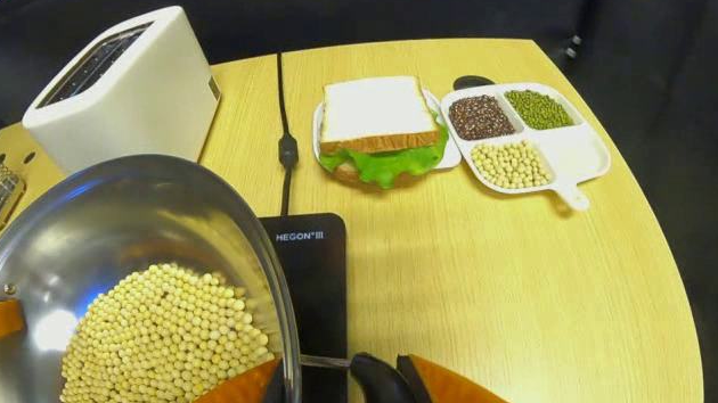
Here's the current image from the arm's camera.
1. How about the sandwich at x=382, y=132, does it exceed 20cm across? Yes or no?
No
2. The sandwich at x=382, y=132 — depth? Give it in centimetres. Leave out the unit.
29.7
